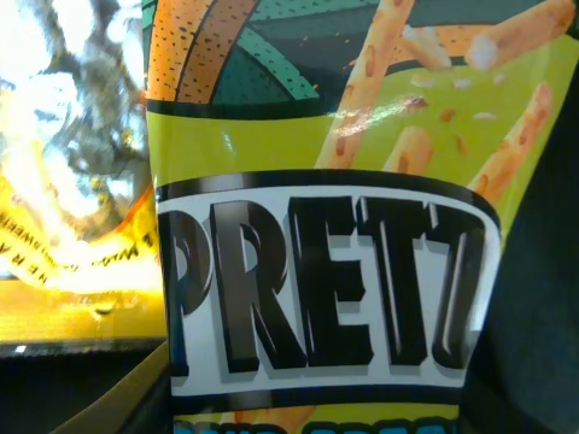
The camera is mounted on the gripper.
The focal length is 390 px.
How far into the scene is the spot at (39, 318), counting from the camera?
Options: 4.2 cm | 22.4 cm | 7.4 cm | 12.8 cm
12.8 cm
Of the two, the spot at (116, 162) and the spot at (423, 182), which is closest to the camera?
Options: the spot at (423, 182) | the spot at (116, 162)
the spot at (423, 182)
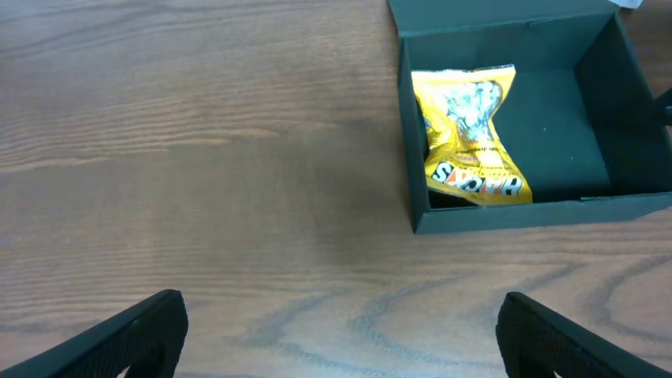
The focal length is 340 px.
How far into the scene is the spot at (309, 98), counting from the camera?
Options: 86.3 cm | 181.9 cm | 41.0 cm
41.0 cm
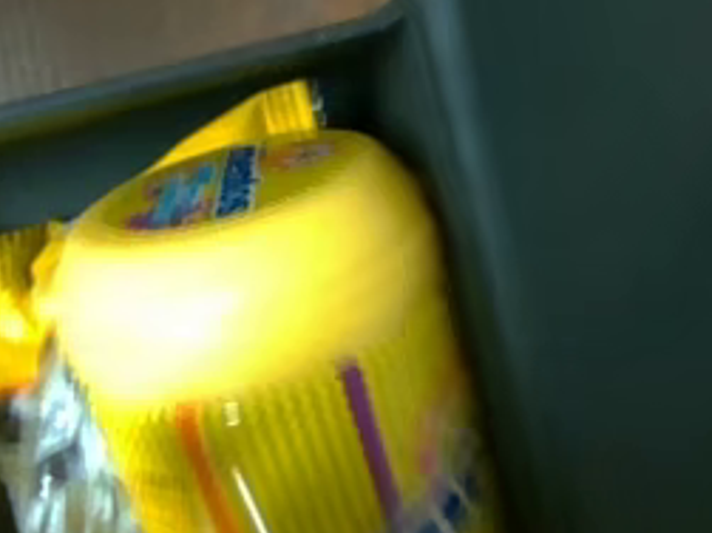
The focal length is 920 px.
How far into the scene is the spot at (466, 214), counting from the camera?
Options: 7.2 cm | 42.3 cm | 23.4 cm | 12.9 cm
12.9 cm
